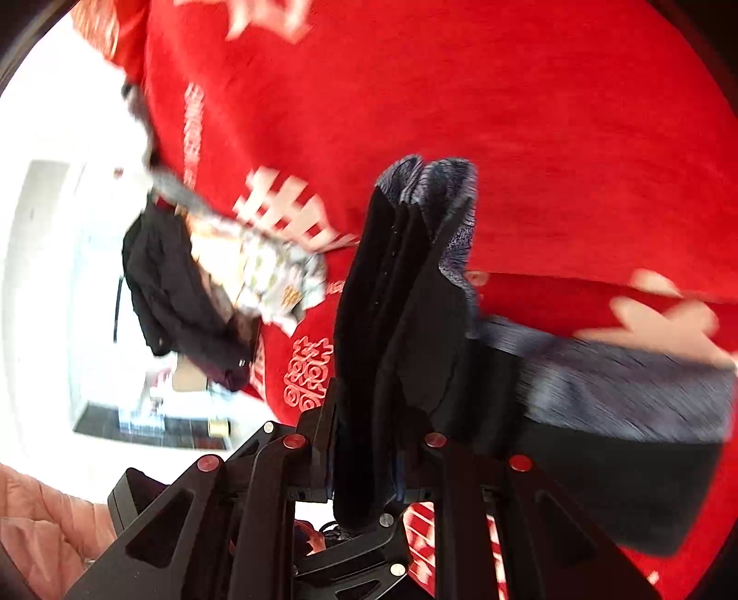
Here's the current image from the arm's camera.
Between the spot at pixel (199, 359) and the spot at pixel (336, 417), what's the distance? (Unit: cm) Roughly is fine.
88 centimeters
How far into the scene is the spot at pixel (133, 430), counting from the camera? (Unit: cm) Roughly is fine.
249 centimeters
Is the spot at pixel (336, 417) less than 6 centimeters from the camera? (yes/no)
no
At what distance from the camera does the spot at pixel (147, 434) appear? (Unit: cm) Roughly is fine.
258 centimeters
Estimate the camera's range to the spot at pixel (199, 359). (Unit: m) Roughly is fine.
0.79 meters
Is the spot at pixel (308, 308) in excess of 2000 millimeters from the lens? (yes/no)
no
